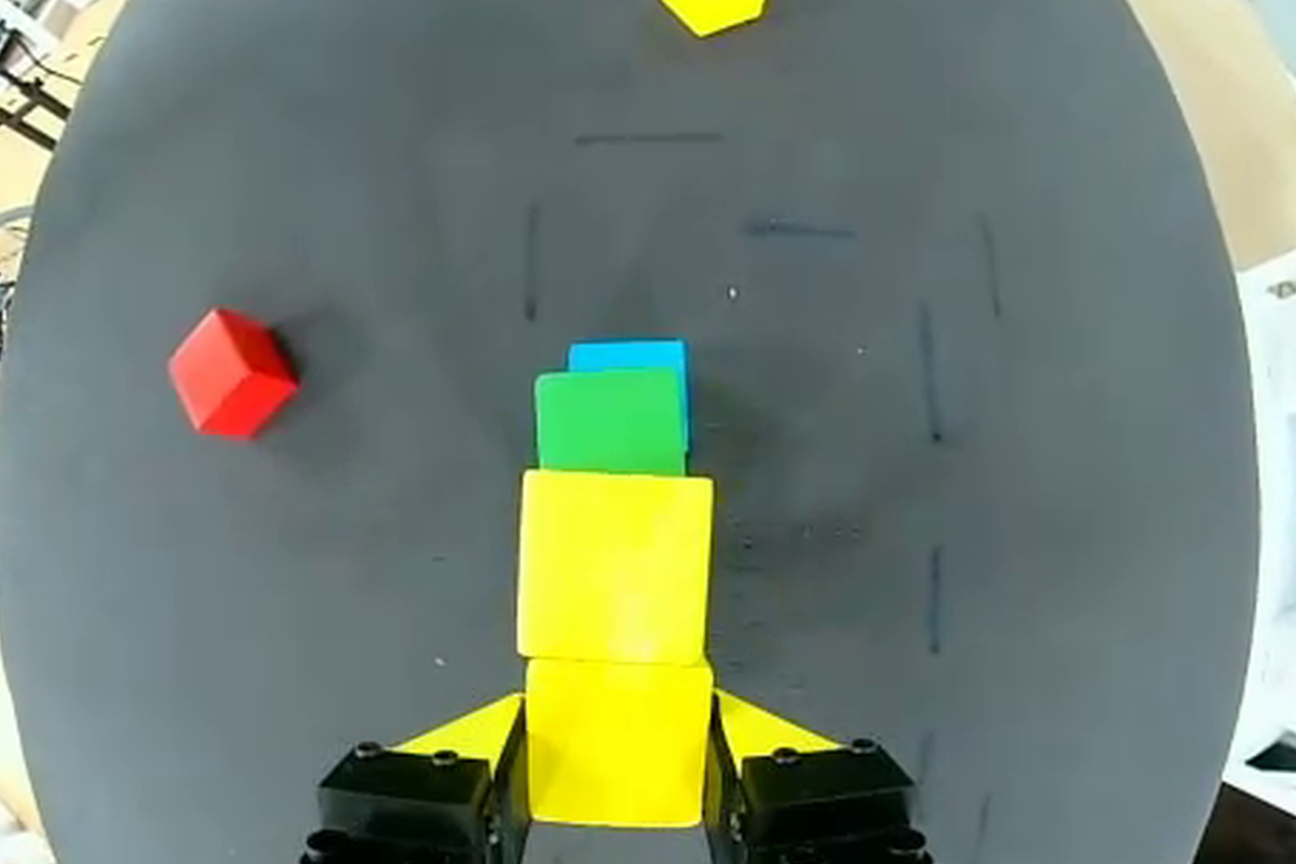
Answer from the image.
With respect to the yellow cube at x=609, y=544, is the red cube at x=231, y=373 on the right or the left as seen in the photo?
left
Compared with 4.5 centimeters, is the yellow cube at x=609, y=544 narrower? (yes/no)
yes
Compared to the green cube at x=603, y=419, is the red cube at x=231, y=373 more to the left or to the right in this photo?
left
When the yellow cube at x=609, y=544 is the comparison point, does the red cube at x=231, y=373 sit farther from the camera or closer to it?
farther
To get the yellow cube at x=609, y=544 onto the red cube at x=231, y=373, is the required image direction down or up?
up
